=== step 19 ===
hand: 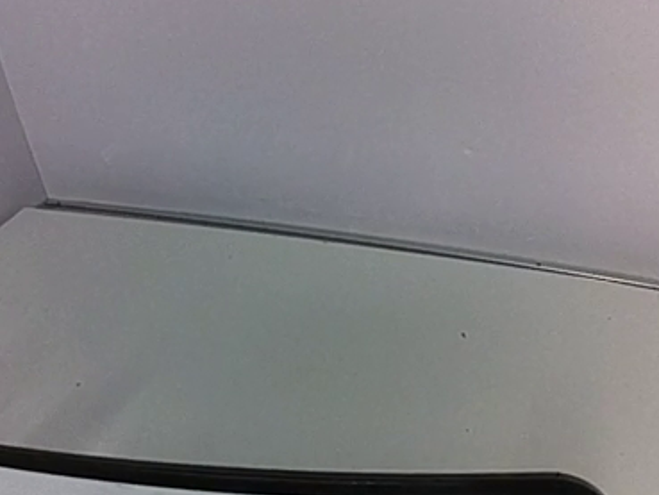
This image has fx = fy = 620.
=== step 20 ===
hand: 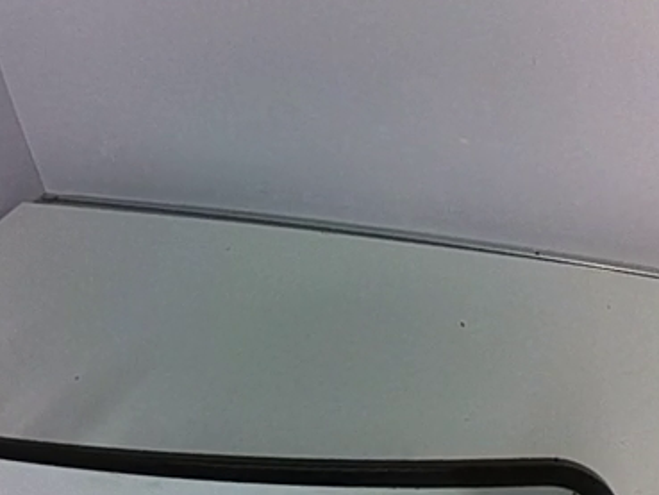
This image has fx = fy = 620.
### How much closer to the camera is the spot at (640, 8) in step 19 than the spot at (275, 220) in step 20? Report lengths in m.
0.258 meters

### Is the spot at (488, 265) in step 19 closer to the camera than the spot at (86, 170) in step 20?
yes

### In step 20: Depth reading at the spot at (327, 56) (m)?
about 0.552 meters

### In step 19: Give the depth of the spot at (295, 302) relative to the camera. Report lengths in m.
about 0.538 meters

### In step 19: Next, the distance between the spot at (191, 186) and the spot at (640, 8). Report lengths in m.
about 0.514 meters

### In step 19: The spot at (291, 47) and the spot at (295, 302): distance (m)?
about 0.238 meters

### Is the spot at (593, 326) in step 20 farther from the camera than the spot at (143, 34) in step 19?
no

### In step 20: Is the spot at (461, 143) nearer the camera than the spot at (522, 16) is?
no

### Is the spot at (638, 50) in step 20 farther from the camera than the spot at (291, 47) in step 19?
no

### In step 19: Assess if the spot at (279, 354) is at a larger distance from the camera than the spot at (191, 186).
no

